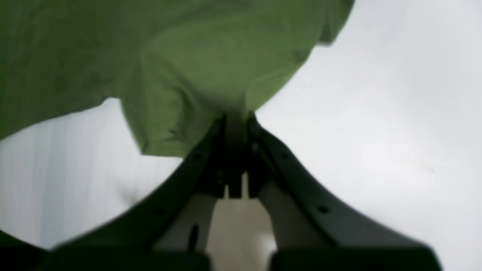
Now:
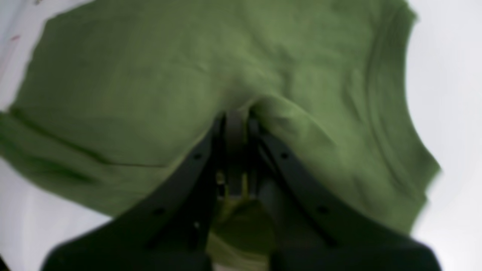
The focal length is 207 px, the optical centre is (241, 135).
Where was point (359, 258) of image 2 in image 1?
on the gripper
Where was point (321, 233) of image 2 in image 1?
on the gripper
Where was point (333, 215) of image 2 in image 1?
on the gripper
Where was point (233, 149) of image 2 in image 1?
on the gripper
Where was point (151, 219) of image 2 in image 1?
on the gripper
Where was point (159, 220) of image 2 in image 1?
on the gripper
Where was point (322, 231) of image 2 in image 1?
on the gripper
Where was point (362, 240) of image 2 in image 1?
on the gripper
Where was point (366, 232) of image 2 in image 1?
on the gripper
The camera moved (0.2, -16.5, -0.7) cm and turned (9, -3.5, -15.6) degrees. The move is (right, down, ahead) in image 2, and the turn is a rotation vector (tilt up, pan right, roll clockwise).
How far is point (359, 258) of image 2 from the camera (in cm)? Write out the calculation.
Same point in image 1: it moves with the camera, so can't triangulate
Depth by eye ~ 3.9 cm
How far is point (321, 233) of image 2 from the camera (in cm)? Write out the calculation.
Same point in image 1: it moves with the camera, so can't triangulate
Depth by eye ~ 5.2 cm
